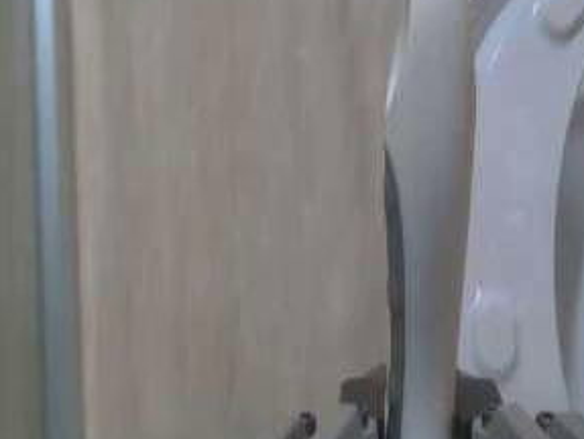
[request] Distance of pixel (214, 385) from the lens? Answer in millimetres. Roughly is fine. Answer in JSON.
[reply] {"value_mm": 905}
[request] Distance of pixel (544, 171) from the lens? Answer in millimetres. Roughly is fine. Answer in JSON.
[reply] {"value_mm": 511}
[request] Distance of pixel (90, 240) from the lens? Answer in millimetres. Roughly is fine. Answer in JSON.
[reply] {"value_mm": 895}
[request] Distance of pixel (570, 179) from the lens? Answer in millimetres. Roughly is fine. Answer in JSON.
[reply] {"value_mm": 579}
